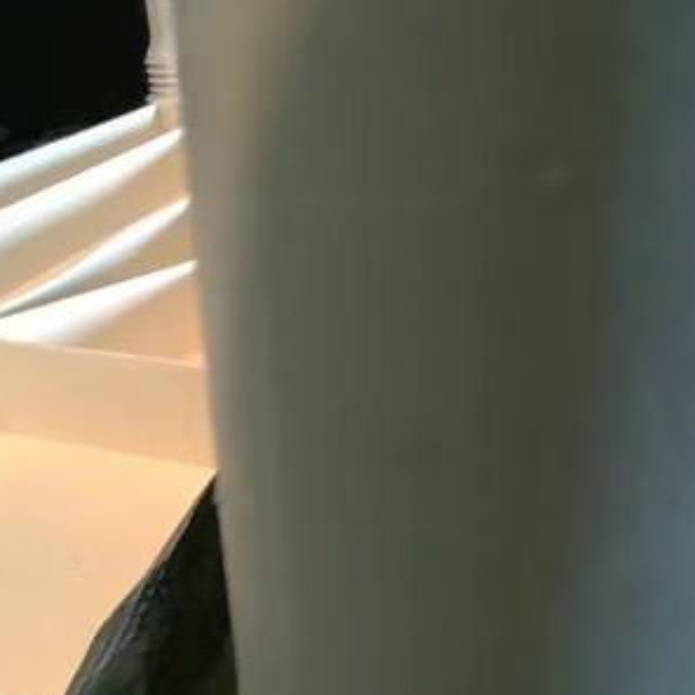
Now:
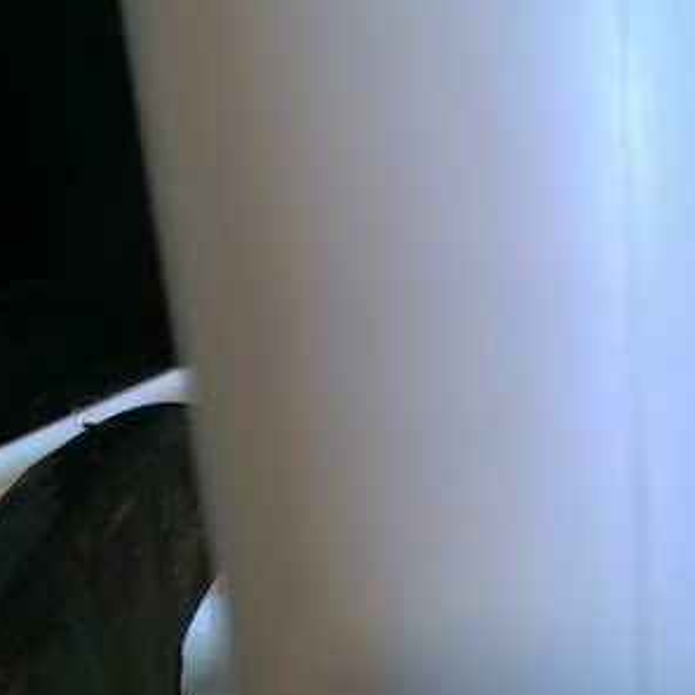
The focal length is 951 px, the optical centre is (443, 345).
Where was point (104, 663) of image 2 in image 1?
on the gripper
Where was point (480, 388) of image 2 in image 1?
out of view
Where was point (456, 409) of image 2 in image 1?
out of view
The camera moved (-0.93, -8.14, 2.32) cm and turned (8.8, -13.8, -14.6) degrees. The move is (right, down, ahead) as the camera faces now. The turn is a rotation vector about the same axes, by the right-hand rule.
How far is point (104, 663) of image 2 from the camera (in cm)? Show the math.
Same point in image 1: it moves with the camera, so can't triangulate
Estimated depth ≈ 6.8 cm
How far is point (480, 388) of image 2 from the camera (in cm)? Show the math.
Same point in image 1: out of view, so can't triangulate
Estimated depth ≈ 6.3 cm
